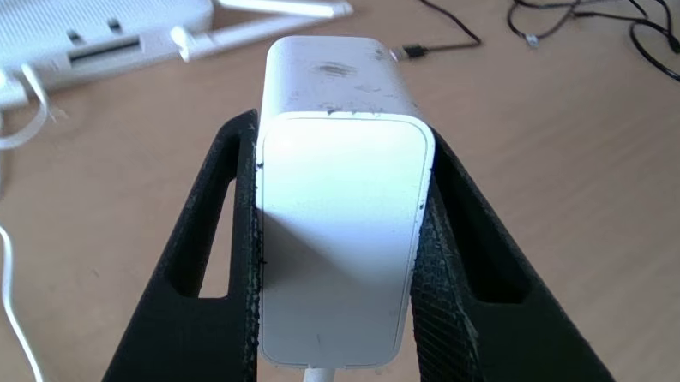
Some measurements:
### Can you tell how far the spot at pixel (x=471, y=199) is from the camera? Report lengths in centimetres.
10.3 cm

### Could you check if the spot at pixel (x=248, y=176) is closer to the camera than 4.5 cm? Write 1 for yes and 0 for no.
0

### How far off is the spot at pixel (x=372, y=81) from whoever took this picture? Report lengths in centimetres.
10.5 cm

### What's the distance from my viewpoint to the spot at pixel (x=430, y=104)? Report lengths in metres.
0.479 m

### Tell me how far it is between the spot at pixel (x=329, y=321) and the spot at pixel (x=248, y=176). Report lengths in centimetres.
3.4 cm

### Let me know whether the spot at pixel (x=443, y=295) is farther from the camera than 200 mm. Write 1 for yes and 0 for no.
0

